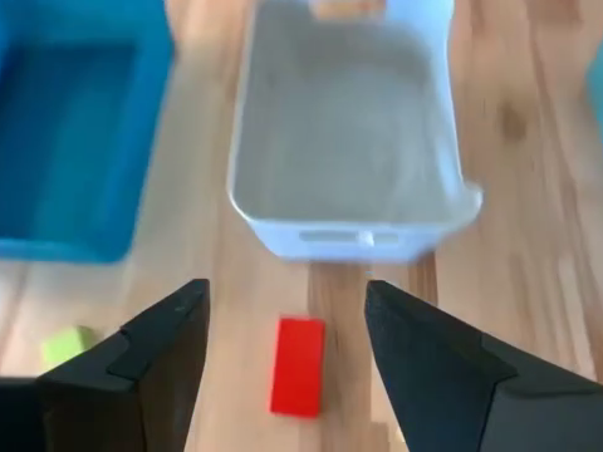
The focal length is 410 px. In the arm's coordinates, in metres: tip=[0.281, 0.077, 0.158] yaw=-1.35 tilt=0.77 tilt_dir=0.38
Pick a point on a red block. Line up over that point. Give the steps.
Red block: at (298, 364)
Going straight down, the gripper lands at: (316, 361)
Gap right in the image ≈ -0.011 m
Gap up in the image ≈ -0.002 m
Image right, in the arm's axes = (cos(yaw), sin(yaw)) = (cos(-1.35), sin(-1.35)) = (0.219, -0.976)
Image up, in the arm's axes = (-sin(yaw), cos(yaw)) = (0.976, 0.219)
Move = gap right × image right + gap up × image up = -0.011 × (0.219, -0.976) + (-0.002) × (0.976, 0.219) = (-0.004, 0.010) m
Goal = tip + move = (0.281, 0.077) + (-0.004, 0.010) = (0.277, 0.087) m
Length of the move = √((-0.004)² + 0.010²) = 0.011 m
Lined up before the move (within 0.02 m)? 0.011 < 0.02, so yes
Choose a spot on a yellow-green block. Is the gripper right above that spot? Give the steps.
Yellow-green block: at (69, 345)
Going straight down, the gripper lands at: (316, 361)
Gap right in the image ≈ -0.171 m
Gap up in the image ≈ 0.014 m
Image right, in the arm's axes = (cos(yaw), sin(yaw)) = (cos(-1.35), sin(-1.35)) = (0.219, -0.976)
Image up, in the arm's axes = (-sin(yaw), cos(yaw)) = (0.976, 0.219)
Move = gap right × image right + gap up × image up = -0.171 × (0.219, -0.976) + 0.014 × (0.976, 0.219) = (-0.024, 0.170) m
Goal = tip + move = (0.281, 0.077) + (-0.024, 0.170) = (0.257, 0.247) m
Length of the move = √((-0.024)² + 0.170²) = 0.172 m
Lined up (within 0.02 m)? 0.172 ≥ 0.02, so no
